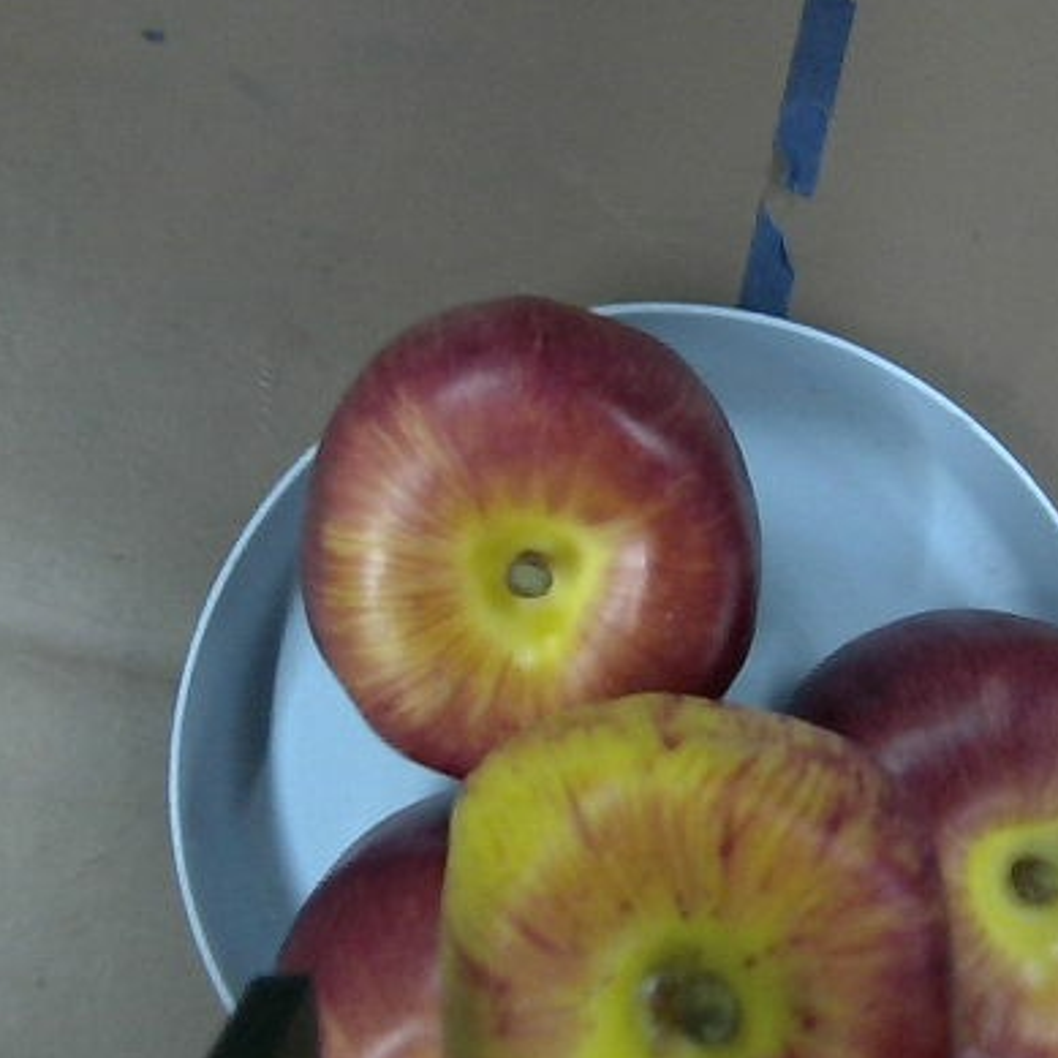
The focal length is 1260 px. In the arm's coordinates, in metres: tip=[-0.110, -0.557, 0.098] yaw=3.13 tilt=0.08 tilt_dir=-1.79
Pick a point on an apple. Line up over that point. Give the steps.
Apple: pixel (678, 950)
Where the gripper would land: (700, 1005)
Offset right in the image ≈ -0.004 m
Offset up in the image ≈ 0.017 m
Image right, in the arm's axes = (cos(yaw), sin(yaw)) = (cos(3.13), sin(3.13)) = (-1.000, 0.012)
Image up, in the arm's axes = (-sin(yaw), cos(yaw)) = (-0.012, -1.000)
Move = offset right × image right + offset up × image up = -0.004 × (-1.000, 0.012) + 0.017 × (-0.012, -1.000) = (0.004, -0.017) m
Target = tip + move = (-0.110, -0.557) + (0.004, -0.017) = (-0.106, -0.574) m
Length of the move = √(0.004² + (-0.017)²) = 0.017 m
Lined up before the move (within 0.02 m)? 0.017 < 0.02, so yes
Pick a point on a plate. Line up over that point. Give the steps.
Plate: pixel (896, 458)
Where the gripper would land: (700, 1005)
Offset right in the image ≈ 0.045 m
Offset up in the image ≈ 0.073 m
Image right, in the arm's axes = (cos(yaw), sin(yaw)) = (cos(3.13), sin(3.13)) = (-1.000, 0.012)
Image up, in the arm's axes = (-sin(yaw), cos(yaw)) = (-0.012, -1.000)
Move = offset right × image right + offset up × image up = 0.045 × (-1.000, 0.012) + 0.073 × (-0.012, -1.000) = (-0.046, -0.072) m
Target = tip + move = (-0.110, -0.557) + (-0.046, -0.072) = (-0.156, -0.629) m
Length of the move = √((-0.046)² + (-0.072)²) = 0.085 m
Lined up before the move (within 0.02 m)? 0.085 ≥ 0.02, so no
